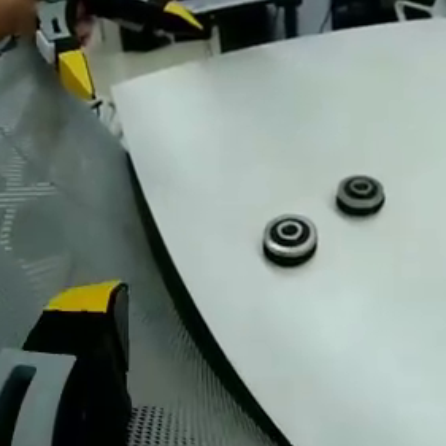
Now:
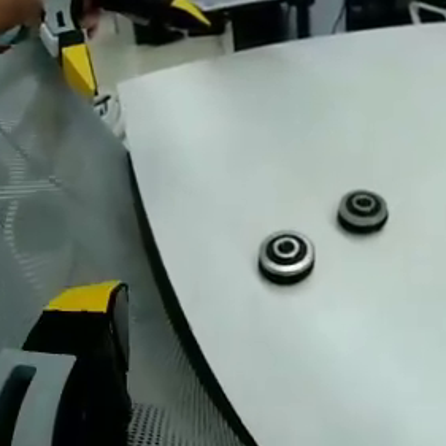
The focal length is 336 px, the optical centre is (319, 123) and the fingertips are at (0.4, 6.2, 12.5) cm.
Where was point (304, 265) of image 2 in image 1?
[307, 247]
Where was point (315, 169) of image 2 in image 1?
[308, 161]
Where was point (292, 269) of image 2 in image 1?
[296, 250]
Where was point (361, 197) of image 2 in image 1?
[358, 182]
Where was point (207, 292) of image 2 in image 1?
[215, 277]
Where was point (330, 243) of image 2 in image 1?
[331, 226]
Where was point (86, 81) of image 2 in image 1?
[83, 85]
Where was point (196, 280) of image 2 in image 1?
[202, 267]
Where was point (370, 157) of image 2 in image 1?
[363, 147]
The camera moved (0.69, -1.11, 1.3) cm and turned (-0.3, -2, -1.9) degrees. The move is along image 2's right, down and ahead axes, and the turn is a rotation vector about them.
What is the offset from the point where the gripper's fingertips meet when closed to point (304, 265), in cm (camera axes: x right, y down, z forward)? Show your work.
Match in image 1: (307, 247)
Lens distortion: too large to triangulate
Depth by eye ≈ 22.6 cm
Right of the camera ≈ -1.1 cm
Down from the camera ≈ 10.2 cm
From the fingertips = (right, down, depth) - fingertips = (-1.1, 10.2, 22.6) - (0.4, 6.2, 12.5) = (-1.5, 4.0, 10.1) cm
Would the fingertips close on that exact spot? no
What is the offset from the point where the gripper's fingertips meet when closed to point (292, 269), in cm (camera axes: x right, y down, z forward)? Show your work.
Match in image 1: (296, 250)
Lens distortion: too large to triangulate
Depth by eye ≈ 22.2 cm
Right of the camera ≈ -1.9 cm
Down from the camera ≈ 10.3 cm
From the fingertips = (right, down, depth) - fingertips = (-1.9, 10.3, 22.2) - (0.4, 6.2, 12.5) = (-2.3, 4.1, 9.7) cm
Would the fingertips close on that exact spot? no
